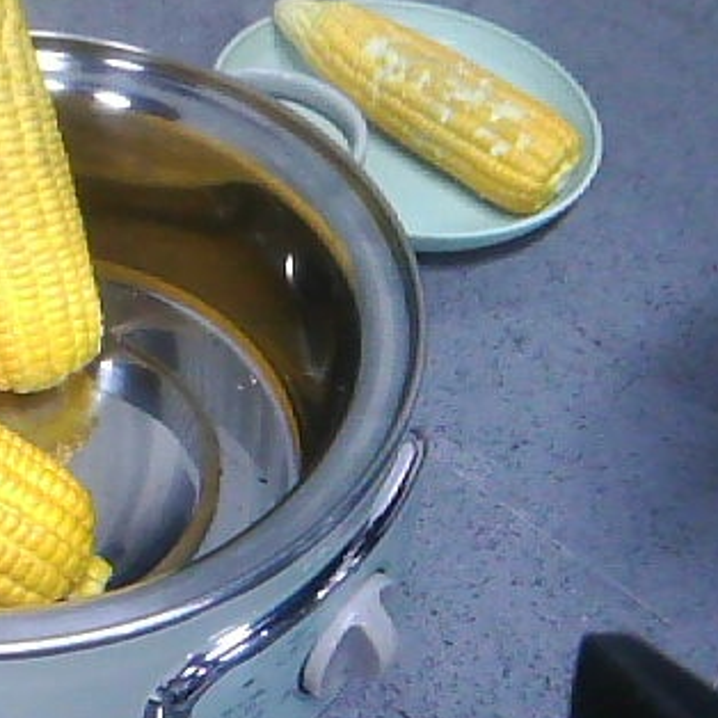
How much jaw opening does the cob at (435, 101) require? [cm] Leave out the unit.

5.0

